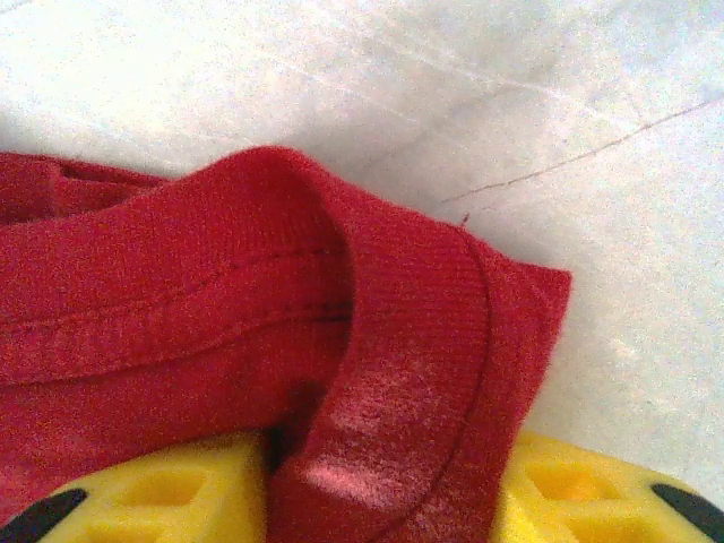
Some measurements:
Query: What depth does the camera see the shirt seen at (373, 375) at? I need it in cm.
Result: 5.8 cm
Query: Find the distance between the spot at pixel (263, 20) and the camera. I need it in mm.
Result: 67 mm
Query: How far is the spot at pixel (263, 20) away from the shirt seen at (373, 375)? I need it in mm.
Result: 55 mm
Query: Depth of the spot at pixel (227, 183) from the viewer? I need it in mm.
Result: 64 mm
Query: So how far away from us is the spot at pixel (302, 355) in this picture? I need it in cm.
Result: 6.5 cm
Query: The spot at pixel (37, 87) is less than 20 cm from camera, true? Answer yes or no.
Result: yes
